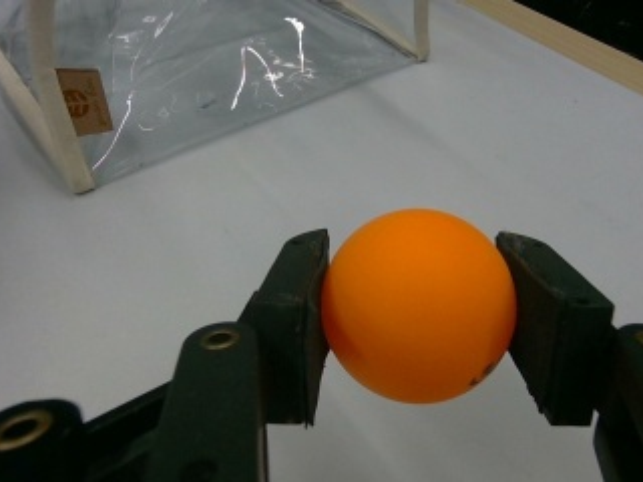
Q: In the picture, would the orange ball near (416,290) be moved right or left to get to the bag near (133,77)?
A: Left.
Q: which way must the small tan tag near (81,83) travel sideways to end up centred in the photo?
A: Right.
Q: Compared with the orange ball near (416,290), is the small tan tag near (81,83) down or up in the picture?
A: Up.
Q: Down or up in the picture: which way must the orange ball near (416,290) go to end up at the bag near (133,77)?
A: Up.
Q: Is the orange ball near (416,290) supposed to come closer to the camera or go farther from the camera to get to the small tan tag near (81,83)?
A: Farther.
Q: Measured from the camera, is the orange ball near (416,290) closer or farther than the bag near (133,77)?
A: Closer.
